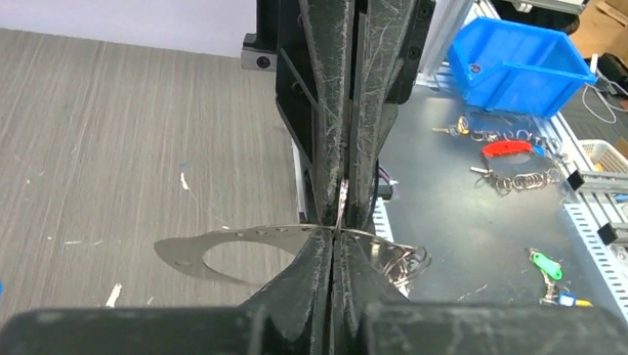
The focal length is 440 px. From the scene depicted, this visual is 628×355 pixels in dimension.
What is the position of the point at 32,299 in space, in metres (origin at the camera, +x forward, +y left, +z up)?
(0.464, 0.288, -0.125)

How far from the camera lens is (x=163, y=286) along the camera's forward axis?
50.2 centimetres

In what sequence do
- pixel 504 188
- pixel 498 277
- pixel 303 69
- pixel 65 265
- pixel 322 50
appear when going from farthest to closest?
pixel 504 188, pixel 498 277, pixel 65 265, pixel 303 69, pixel 322 50

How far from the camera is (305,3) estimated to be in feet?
0.46

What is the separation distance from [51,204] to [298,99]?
468 mm

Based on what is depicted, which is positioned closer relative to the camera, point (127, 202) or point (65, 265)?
point (65, 265)

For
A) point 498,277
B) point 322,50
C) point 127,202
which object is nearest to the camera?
point 322,50

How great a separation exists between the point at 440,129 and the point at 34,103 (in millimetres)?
633

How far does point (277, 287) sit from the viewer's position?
91mm

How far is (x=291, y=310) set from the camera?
78 millimetres

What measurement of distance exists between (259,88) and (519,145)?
0.48 meters

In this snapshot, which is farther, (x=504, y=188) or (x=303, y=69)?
(x=504, y=188)

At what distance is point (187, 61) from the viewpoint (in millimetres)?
756

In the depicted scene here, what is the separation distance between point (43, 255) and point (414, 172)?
1.673ft

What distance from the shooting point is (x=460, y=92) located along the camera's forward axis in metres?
0.86

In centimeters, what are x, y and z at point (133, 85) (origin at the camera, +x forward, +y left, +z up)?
(69.2, 27.5, 14.1)

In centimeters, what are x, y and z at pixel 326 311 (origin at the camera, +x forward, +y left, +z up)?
(9.0, -0.3, -2.7)

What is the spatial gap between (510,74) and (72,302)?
0.76 m

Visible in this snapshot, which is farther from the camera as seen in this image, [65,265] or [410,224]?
[410,224]

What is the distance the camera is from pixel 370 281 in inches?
3.68

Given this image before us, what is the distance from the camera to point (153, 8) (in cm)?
73.5

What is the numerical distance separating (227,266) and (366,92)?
1.425ft

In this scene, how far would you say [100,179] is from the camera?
1.881 feet
